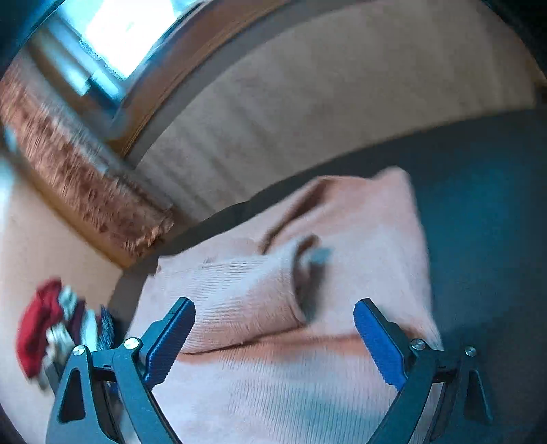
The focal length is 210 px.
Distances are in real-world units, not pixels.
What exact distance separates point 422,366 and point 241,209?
1.192 ft

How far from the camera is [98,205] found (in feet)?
1.77

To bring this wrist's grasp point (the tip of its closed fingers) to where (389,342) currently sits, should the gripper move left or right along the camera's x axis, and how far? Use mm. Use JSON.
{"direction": "right", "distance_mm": 47}

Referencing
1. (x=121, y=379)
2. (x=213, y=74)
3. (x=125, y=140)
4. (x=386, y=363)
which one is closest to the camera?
(x=121, y=379)

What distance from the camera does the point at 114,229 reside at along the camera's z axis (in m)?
0.63

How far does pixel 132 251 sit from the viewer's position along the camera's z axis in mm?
722

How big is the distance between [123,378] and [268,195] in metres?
0.33

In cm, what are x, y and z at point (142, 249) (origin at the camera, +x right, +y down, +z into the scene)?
(-52.5, 5.3, 72.1)

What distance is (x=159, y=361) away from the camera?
64mm

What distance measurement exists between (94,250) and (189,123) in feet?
4.64

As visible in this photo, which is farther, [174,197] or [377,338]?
[174,197]

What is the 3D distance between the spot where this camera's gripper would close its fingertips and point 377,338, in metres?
0.07

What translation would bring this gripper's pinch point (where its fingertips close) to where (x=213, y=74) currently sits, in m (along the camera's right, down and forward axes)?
(-0.142, -0.419, 0.238)

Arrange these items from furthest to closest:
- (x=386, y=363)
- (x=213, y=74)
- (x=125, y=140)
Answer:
1. (x=125, y=140)
2. (x=213, y=74)
3. (x=386, y=363)

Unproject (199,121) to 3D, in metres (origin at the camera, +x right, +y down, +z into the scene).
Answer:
(-0.198, -0.311, 0.476)

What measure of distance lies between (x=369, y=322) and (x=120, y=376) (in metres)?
0.11

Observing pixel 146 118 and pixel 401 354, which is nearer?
pixel 401 354

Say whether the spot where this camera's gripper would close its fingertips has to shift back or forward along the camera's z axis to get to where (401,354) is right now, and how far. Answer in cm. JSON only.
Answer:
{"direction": "back", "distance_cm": 7.1}

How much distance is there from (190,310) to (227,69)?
0.49 m

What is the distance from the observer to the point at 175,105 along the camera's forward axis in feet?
1.44

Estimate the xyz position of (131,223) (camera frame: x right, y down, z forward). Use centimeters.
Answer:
(-49.8, -4.8, 61.4)

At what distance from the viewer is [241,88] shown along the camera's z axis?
38.9 cm

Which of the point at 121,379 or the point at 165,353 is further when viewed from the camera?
the point at 165,353

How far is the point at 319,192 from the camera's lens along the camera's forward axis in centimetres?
25.0

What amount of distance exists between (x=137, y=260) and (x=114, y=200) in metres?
0.30

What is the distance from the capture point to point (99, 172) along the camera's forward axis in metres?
0.45

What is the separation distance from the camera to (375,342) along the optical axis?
0.265 ft
